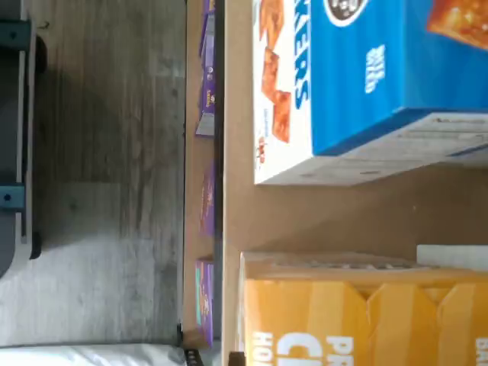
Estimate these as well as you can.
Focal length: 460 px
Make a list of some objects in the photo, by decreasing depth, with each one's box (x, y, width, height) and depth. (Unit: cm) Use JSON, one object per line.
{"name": "purple chocolate box", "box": [196, 35, 19, 101], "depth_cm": 88.0}
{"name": "purple chocolate box", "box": [200, 165, 15, 71], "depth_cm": 83.2}
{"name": "purple chocolate box", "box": [195, 260, 19, 88], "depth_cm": 80.4}
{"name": "blue cracker box", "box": [253, 0, 235, 185], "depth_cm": 16.3}

